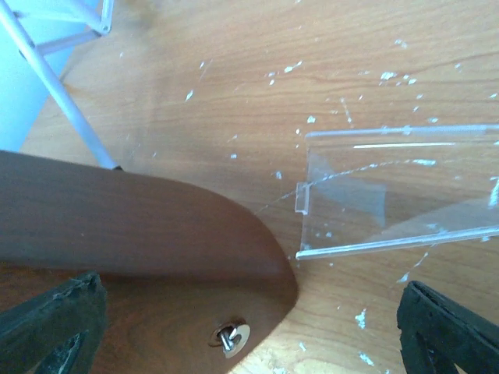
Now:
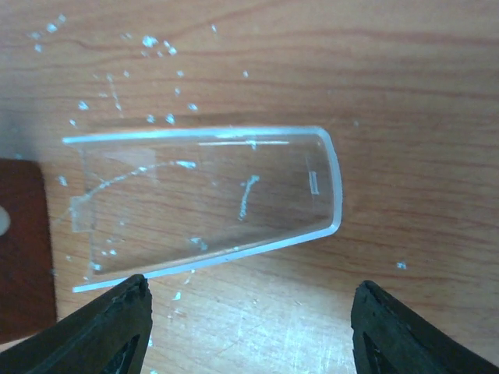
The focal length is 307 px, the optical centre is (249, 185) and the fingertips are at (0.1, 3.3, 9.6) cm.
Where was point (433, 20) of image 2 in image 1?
out of view
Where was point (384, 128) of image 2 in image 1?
out of view
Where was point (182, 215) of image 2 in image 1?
[418, 203]
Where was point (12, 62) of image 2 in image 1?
[244, 92]
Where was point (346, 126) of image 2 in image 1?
out of view
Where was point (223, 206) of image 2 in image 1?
[468, 196]
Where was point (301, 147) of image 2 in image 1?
out of view
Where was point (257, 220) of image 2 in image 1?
out of view
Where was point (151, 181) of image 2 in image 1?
[382, 176]
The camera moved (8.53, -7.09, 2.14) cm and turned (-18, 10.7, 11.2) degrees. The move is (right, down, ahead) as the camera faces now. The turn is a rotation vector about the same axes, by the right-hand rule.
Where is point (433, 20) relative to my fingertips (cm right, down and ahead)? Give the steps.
Match in image 1: out of view, so can't triangulate
Depth by eye ≈ 10.4 cm
Right of the camera = (x − centre x) × depth ÷ focal length = (433 − 249) × 10.4 ÷ 307 = 6.2 cm
Down from the camera = (y − centre y) × depth ÷ focal length = (20 − 185) × 10.4 ÷ 307 = -5.6 cm
Offset = (right, down, depth) − fingertips = (6.2, -5.6, 10.4) − (0.1, 3.3, 9.6) = (6.1, -8.9, 0.8) cm
Is that point where the fingertips would close? no
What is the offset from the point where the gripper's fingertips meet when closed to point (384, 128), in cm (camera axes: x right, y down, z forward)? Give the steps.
Match in image 1: out of view, so can't triangulate
Depth by eye ≈ 11.0 cm
Right of the camera = (x − centre x) × depth ÷ focal length = (384 − 249) × 11.0 ÷ 307 = 4.8 cm
Down from the camera = (y − centre y) × depth ÷ focal length = (128 − 185) × 11.0 ÷ 307 = -2.0 cm
Offset = (right, down, depth) − fingertips = (4.8, -2.0, 11.0) − (0.1, 3.3, 9.6) = (4.7, -5.3, 1.4) cm
Is that point where the fingertips would close? no
